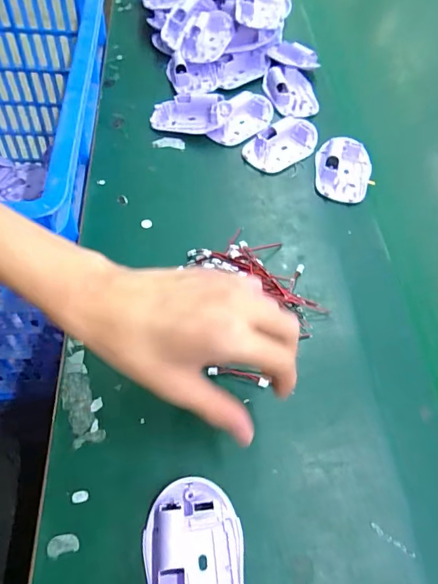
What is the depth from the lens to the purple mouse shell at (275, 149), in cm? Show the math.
Edges: (248, 164), (315, 126)
Actual span across the view ~ 8.9 cm
Span in pixels = sqrt((315 - 248)**2 + (164 - 126)**2) = 77 px
Focal length ~ 420 px
Depth = focal length * actual span / span in pixels = 420 * 8.9 / 77 = 48.5 cm
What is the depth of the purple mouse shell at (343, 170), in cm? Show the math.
Edges: (343, 136), (343, 203)
Actual span across the view ~ 7.6 cm
Span in pixels = 203 - 136 = 67 px
Depth = focal length * actual span / span in pixels = 420 * 7.6 / 67 = 47.6 cm
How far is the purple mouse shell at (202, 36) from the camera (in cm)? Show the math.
Edges: (182, 35), (233, 35)
Actual span across the view ~ 6.7 cm
Span in pixels = 233 - 182 = 51 px
Depth = focal length * actual span / span in pixels = 420 * 6.7 / 51 = 55.2 cm
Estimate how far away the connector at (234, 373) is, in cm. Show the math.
Edges: (207, 369), (270, 382)
Actual span across the view ~ 5.2 cm
Span in pixels = sqrt((270 - 207)**2 + (382 - 369)**2) = 64 px
Depth = focal length * actual span / span in pixels = 420 * 5.2 / 64 = 34.1 cm
